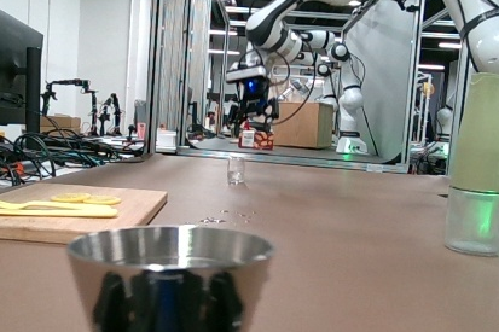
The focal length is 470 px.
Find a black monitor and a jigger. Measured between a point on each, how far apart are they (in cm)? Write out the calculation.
Black monitor: at (10, 45), depth ≈ 134.5 cm
Jigger: at (168, 293), depth ≈ 9.5 cm
Offset across the image ≈ 69.8 cm
Depth offset = 134.5 − 9.5 = 125.0 cm
Straight-line distance = √(offset across the image² + depth offset²) = √(69.8² + 125.0²) = 143.2 cm
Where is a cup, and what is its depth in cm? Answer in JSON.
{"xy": [235, 169], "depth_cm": 122.2}
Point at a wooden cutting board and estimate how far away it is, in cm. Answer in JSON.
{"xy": [138, 205], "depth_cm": 69.1}
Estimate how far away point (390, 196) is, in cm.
112.3
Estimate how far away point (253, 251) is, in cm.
14.5
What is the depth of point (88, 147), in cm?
161.0
